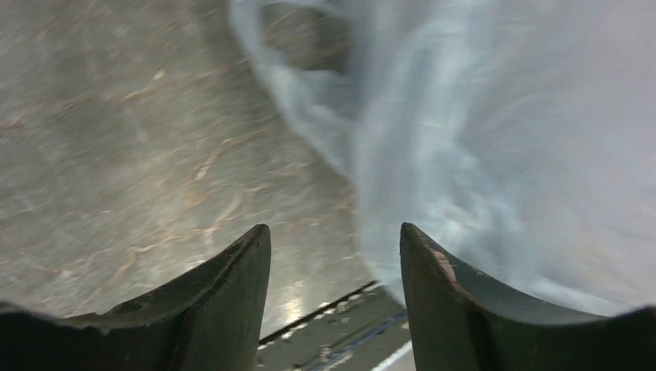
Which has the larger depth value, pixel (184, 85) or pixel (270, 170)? pixel (270, 170)
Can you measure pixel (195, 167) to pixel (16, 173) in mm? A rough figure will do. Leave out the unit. 87
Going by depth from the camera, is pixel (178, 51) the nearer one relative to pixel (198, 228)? yes
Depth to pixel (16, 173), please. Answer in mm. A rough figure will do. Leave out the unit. 185
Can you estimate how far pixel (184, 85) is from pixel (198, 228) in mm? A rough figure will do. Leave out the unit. 92
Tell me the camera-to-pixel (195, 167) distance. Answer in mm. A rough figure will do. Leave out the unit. 242
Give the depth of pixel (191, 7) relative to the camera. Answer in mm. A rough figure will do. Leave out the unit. 216
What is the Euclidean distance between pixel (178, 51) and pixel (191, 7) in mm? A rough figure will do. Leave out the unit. 26
